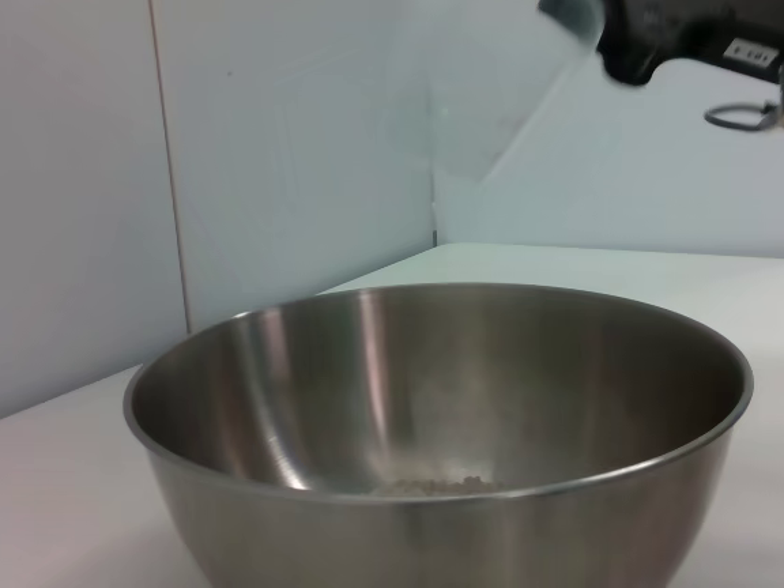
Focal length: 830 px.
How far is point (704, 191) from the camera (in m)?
0.832
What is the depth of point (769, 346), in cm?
55.9
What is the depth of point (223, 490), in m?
0.229
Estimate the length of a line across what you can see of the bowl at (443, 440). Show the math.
True size ≈ 17.6 cm
Edges: (135, 435), (730, 435)
Size in the image = 730 - 135 = 595 px
